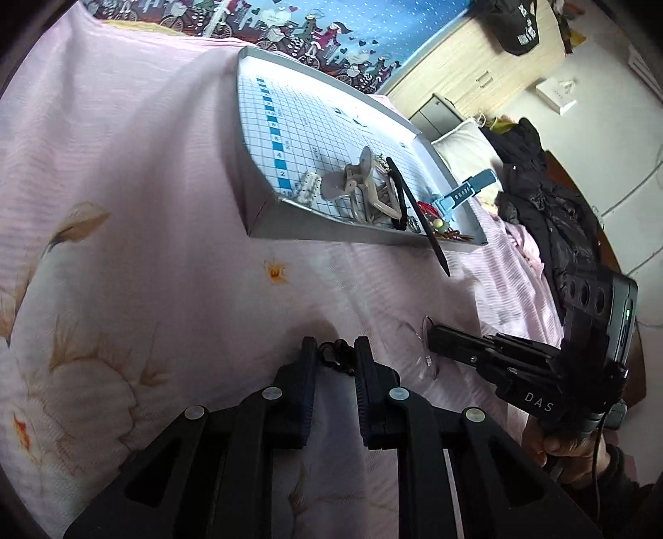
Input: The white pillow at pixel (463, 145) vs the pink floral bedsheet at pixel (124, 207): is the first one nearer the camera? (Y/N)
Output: N.
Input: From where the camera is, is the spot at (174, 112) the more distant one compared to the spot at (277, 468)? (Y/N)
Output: Y.
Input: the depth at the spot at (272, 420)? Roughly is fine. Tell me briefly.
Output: Looks like 7 cm.
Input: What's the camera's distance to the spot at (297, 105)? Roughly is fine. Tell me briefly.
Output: Its depth is about 23 cm.
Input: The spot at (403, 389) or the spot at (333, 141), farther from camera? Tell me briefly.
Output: It would be the spot at (333, 141).
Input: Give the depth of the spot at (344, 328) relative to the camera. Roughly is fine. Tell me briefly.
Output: 14 cm or so.
